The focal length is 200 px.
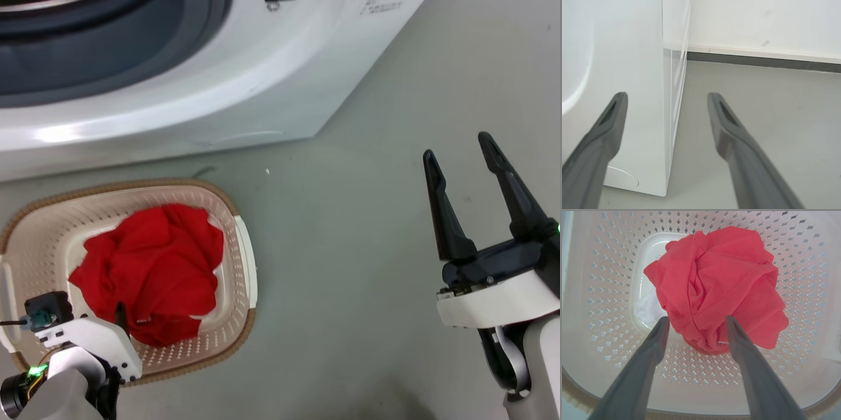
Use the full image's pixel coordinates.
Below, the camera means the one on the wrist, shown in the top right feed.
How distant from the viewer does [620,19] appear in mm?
166

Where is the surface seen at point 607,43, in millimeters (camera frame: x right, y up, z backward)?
(-91, 60, -183)

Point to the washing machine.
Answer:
[616,43]

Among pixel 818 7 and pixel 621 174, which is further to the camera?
pixel 818 7

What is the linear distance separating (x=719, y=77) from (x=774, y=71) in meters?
0.23

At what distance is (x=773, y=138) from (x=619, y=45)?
56.6cm

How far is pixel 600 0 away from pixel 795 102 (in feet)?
2.42

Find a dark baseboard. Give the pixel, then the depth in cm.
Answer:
(772,62), 88.2 cm

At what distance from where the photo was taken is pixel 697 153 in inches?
22.83

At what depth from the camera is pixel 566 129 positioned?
11.59 inches

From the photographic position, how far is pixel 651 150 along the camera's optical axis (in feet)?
1.06

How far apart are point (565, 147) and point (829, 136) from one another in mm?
705

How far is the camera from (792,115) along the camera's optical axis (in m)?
0.72

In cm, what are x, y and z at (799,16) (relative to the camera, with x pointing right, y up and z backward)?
(33.9, 30.8, -74.5)

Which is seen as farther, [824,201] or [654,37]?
[824,201]

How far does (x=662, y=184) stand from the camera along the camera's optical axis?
41.6cm

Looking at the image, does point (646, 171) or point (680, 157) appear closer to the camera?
point (646, 171)

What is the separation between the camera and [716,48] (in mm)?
849

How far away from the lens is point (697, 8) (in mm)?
737
